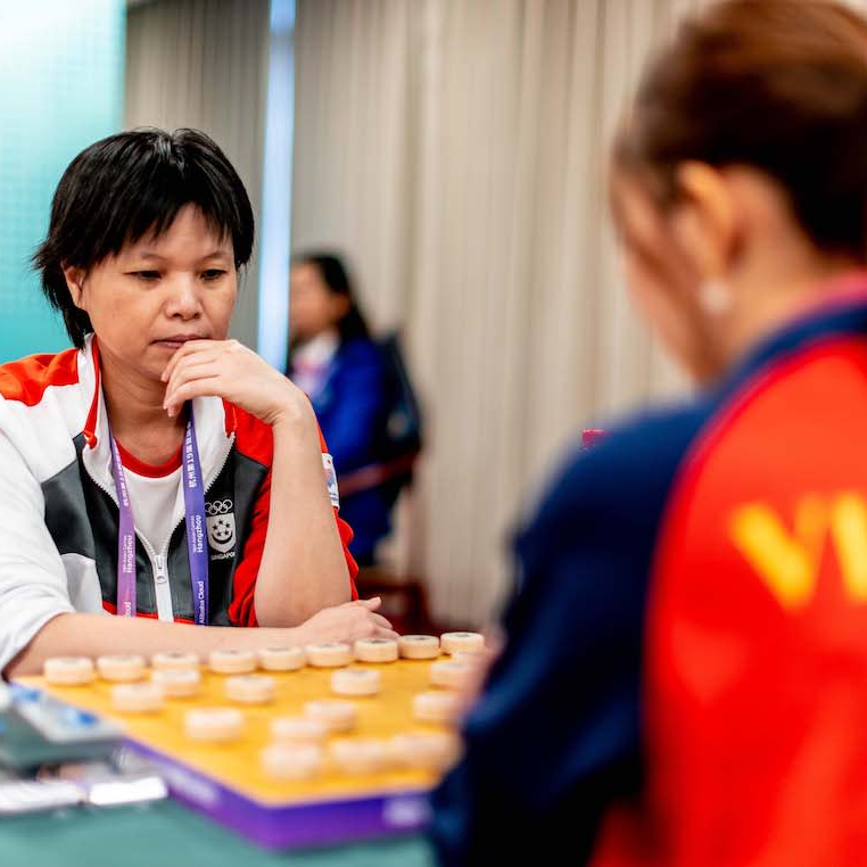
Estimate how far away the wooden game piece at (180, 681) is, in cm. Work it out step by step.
Edges: (152, 681), (202, 681)
Real size ≈ 3.8 cm
Size in pixels = 202 - 152 = 50 px
Focal length ≈ 1380 px
Depth = focal length · real size / size in pixels = 1380 · 3.8 / 50 = 104.9 cm
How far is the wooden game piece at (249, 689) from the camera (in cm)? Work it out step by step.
Edges: (223, 689), (276, 689)
Real size ≈ 4.0 cm
Size in pixels = 276 - 223 = 53 px
Depth = focal length · real size / size in pixels = 1380 · 4.0 / 53 = 104.2 cm
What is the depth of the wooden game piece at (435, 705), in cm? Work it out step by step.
Edges: (411, 707), (459, 707)
Real size ≈ 3.5 cm
Size in pixels = 459 - 411 = 48 px
Depth = focal length · real size / size in pixels = 1380 · 3.5 / 48 = 100.6 cm
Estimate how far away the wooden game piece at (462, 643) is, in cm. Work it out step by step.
Edges: (440, 644), (484, 641)
Real size ≈ 4.1 cm
Size in pixels = √((484 - 440)² + (644 - 641)²) = 44 px
Depth = focal length · real size / size in pixels = 1380 · 4.1 / 44 = 128.6 cm
